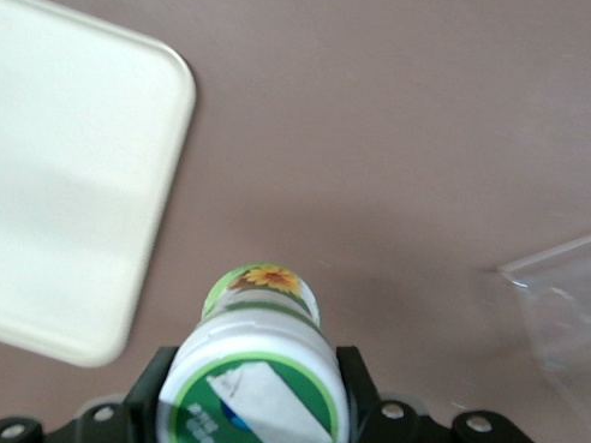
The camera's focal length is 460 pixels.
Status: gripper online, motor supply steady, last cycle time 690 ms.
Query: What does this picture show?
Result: A gripper with black fingers holds a white container with green labels above a brownish surface, with a white tray on the left and a clear plastic object on the right.
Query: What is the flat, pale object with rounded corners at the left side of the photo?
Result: A white tray
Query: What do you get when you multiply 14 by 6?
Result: Multiplying 14 by 6 gives 84.
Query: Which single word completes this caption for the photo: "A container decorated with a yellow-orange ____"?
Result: Flower
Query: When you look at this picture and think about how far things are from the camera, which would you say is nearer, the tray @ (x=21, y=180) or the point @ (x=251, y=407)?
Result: point @ (x=251, y=407)
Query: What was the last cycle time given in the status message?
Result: 690 ms
